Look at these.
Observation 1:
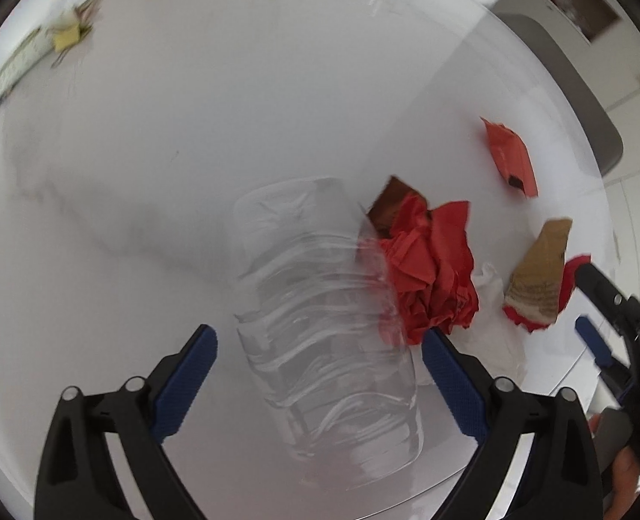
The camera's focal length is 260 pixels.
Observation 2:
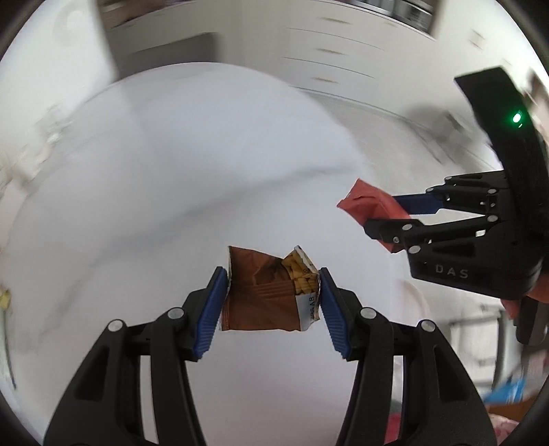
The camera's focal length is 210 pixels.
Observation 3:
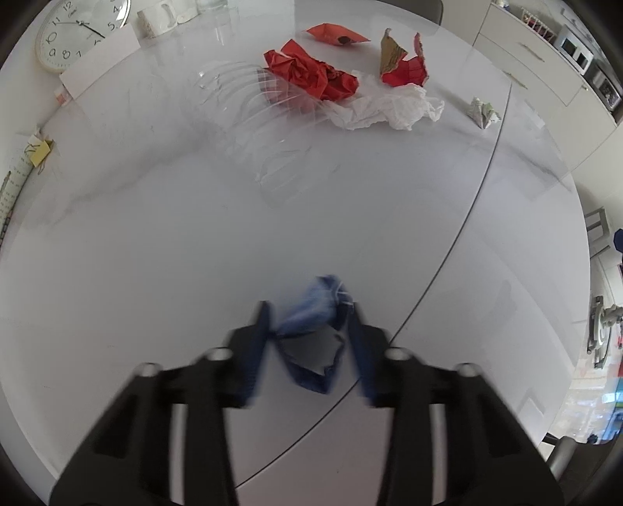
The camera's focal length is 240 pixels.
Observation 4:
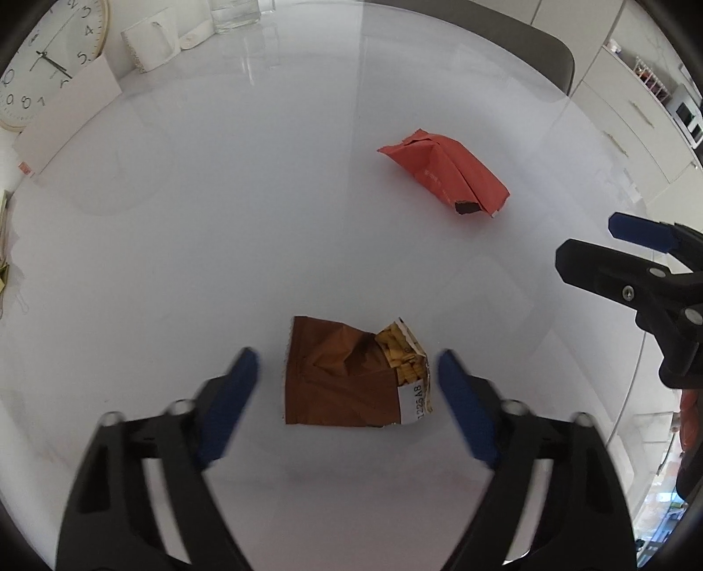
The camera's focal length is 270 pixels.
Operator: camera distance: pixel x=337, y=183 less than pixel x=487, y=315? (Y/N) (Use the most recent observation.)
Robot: N
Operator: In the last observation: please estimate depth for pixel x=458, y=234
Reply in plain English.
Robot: Depth: 5.9 inches.
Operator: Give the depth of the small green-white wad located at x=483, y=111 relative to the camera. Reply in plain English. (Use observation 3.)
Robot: Somewhere near 6.7 inches.
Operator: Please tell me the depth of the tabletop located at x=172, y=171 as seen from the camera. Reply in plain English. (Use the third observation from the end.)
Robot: It's roughly 11.7 inches from the lens.
